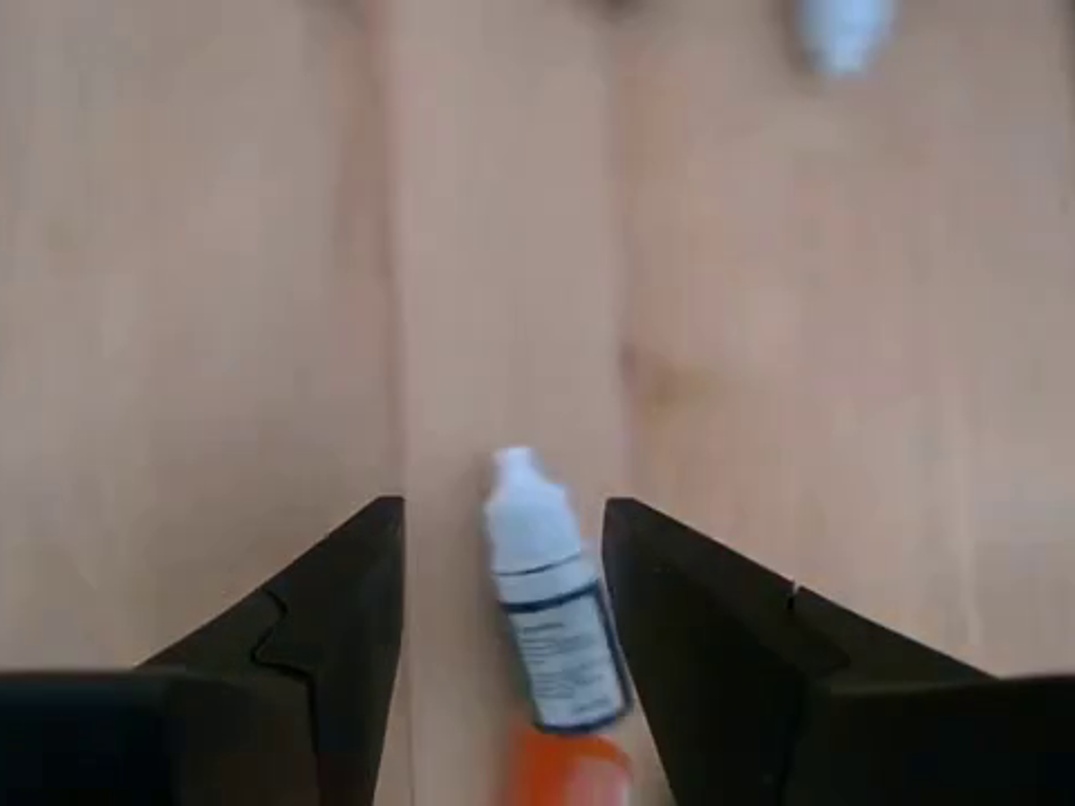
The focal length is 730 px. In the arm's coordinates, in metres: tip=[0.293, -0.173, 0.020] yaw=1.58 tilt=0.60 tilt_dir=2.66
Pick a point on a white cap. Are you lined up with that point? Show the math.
White cap: pixel (529, 520)
Going straight down, the gripper lands at: (452, 535)
Offset right in the picture: about 0.008 m
Offset up in the picture: about 0.003 m
Picture right, in the arm's axes = (cos(yaw), sin(yaw)) = (cos(1.58), sin(1.58)) = (-0.009, 1.000)
Picture up, in the arm's axes = (-sin(yaw), cos(yaw)) = (-1.000, -0.009)
Move = offset right * picture right + offset up * picture up = 0.008 * (-0.009, 1.000) + 0.003 * (-1.000, -0.009) = (-0.003, 0.008) m
New position = tip + move = (0.293, -0.173) + (-0.003, 0.008) = (0.290, -0.165) m
Length of the move = sqrt((-0.003)^2 + 0.008^2) = 0.009 m
Lined up (within 0.02 m)? 0.009 < 0.02, so yes
